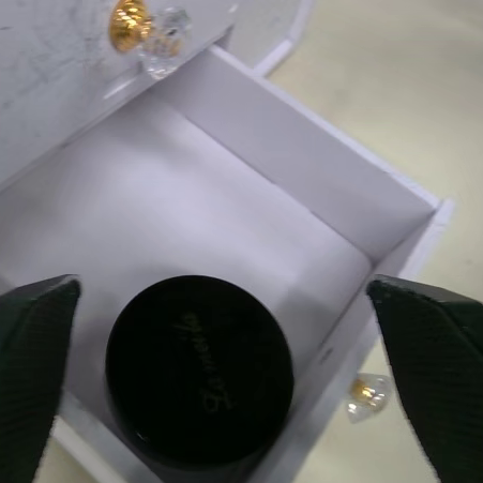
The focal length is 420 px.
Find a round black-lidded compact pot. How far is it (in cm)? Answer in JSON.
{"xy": [200, 380], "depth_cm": 9.8}
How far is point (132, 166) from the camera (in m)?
0.188
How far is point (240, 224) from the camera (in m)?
0.183
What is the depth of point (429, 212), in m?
0.152
